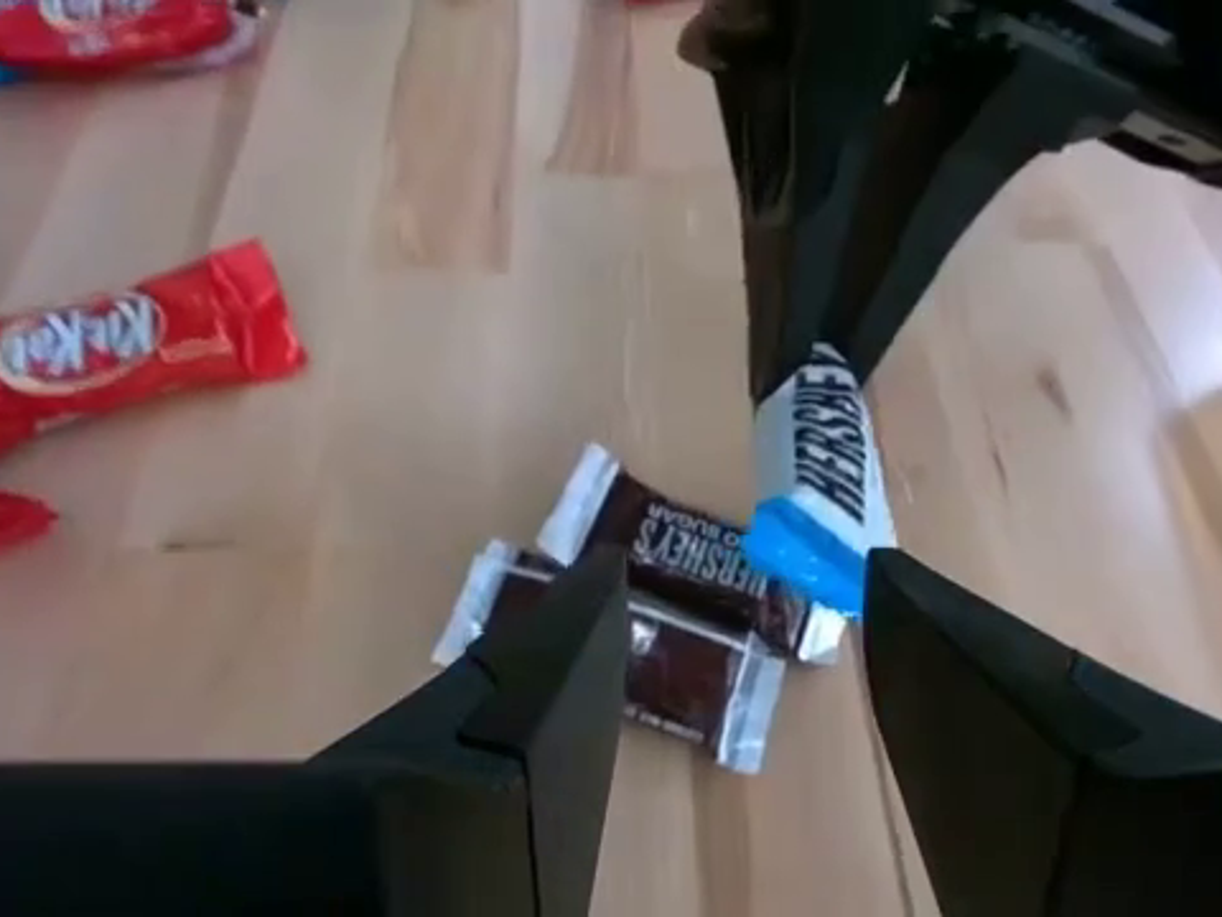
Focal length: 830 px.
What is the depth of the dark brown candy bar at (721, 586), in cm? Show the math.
Physical size ≈ 7.6 cm
Endpoints: (564, 495), (833, 652)
Size in pixels = √((833 - 564)² + (652 - 495)²) = 311 px
Depth = focal length · physical size / size in pixels = 830 · 7.6 / 311 = 20.3 cm
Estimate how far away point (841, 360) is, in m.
0.158
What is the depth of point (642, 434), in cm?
23.0
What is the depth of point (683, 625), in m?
0.192
